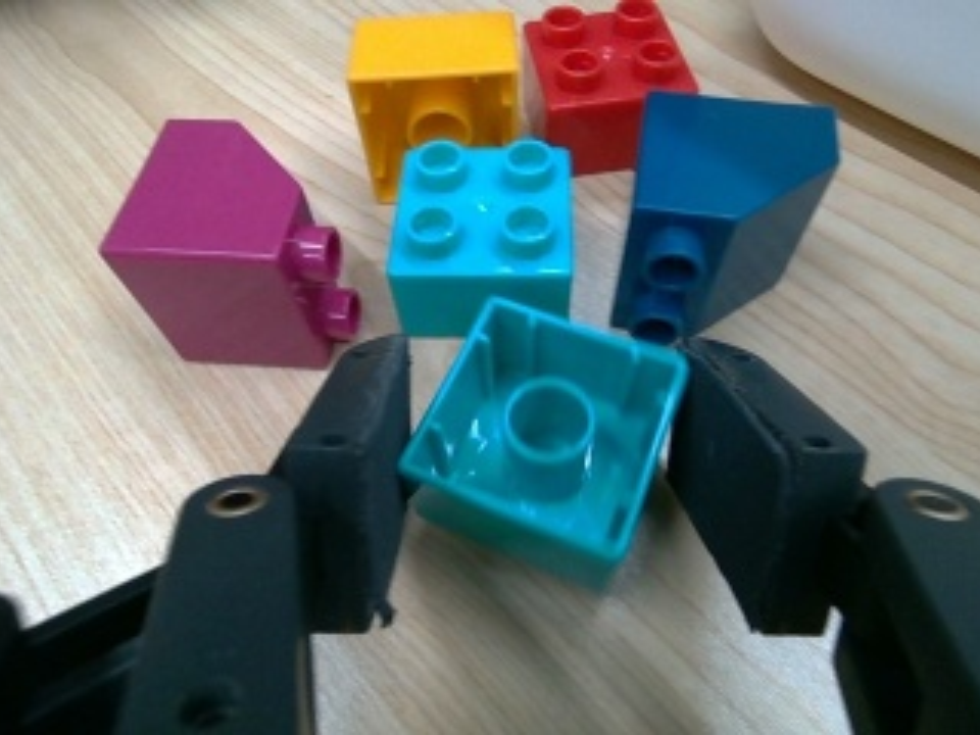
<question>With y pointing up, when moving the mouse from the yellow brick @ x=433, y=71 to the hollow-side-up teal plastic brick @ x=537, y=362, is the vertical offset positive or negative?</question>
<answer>negative</answer>
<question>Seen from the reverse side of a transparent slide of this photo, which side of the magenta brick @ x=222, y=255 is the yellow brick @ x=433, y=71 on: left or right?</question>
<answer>left</answer>
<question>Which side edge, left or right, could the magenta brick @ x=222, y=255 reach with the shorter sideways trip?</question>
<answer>left</answer>
